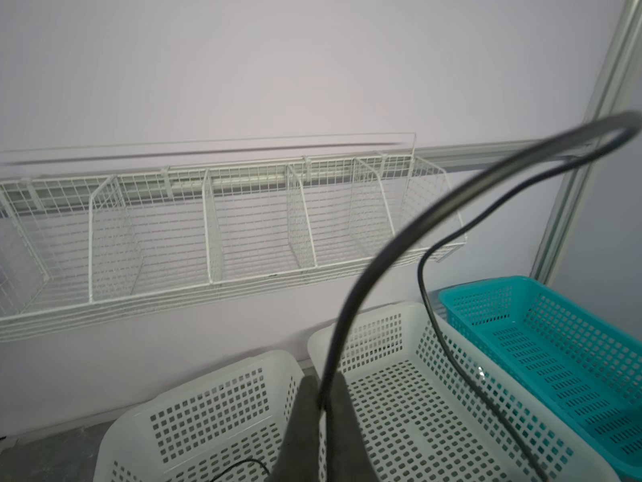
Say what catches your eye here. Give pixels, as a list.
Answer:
- thin black cable (343, 317)

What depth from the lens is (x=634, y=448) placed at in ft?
1.41

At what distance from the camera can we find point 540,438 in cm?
37.2

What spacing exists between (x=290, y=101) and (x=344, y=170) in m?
0.12

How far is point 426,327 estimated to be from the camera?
54.7 centimetres

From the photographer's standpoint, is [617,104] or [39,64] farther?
[617,104]

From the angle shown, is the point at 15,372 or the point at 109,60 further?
the point at 15,372

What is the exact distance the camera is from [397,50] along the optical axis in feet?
1.31

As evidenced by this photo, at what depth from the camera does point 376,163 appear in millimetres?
437

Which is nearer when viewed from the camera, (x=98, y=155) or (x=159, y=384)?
(x=98, y=155)

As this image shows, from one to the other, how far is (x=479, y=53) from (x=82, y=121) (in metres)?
0.58

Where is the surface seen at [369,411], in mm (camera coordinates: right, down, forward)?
(85, 278, 478)

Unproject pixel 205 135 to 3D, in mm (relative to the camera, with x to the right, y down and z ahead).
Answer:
(-159, -135, 368)

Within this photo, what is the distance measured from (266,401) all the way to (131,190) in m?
0.37

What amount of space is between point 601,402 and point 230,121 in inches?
30.19

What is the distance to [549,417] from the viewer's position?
366mm

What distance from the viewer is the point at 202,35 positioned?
0.32 meters

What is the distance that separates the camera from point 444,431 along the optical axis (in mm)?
452
